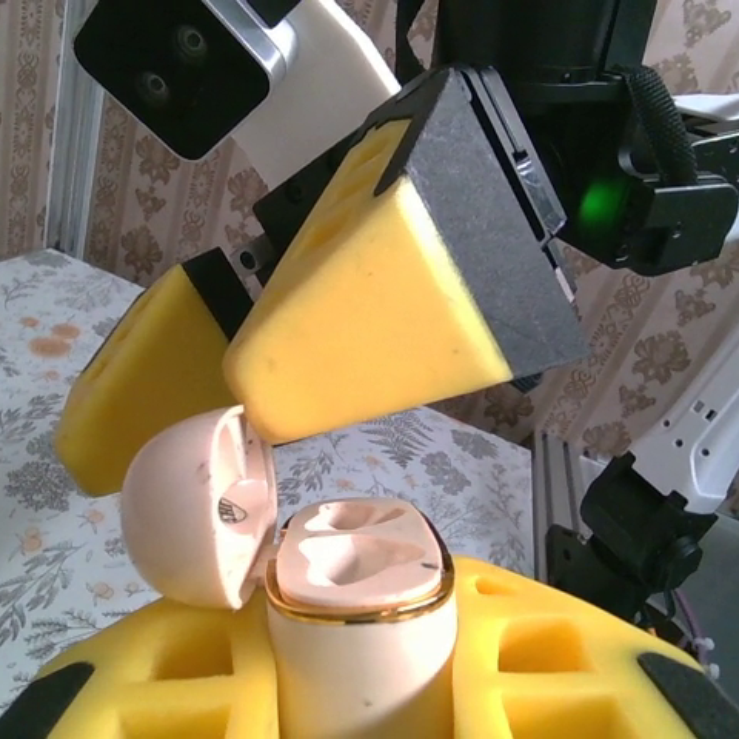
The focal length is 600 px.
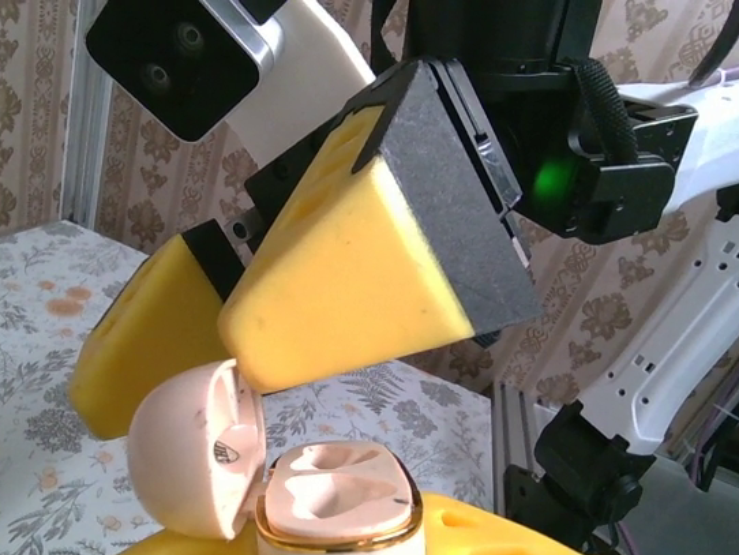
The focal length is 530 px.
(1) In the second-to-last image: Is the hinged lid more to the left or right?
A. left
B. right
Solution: A. left
